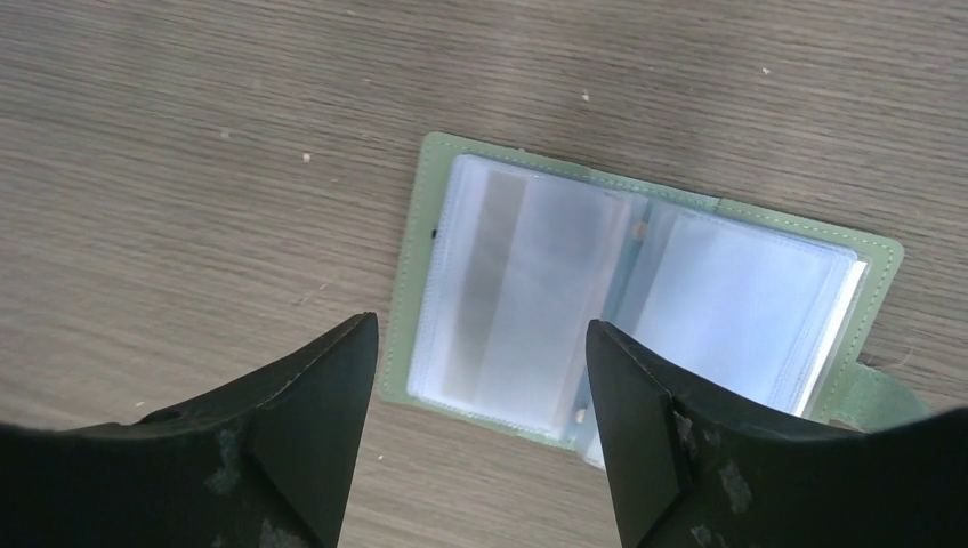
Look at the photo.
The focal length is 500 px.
Looking at the image, how far left or right of the fingertips is the pale green card holder seen at column 862, row 399?
(A) 13 cm to the right
(B) 13 cm to the left
(A) 13 cm to the right

For this image, determine the depth of the pale green card holder seen at column 862, row 399.
(A) 36 cm
(B) 17 cm
(C) 8 cm
(B) 17 cm

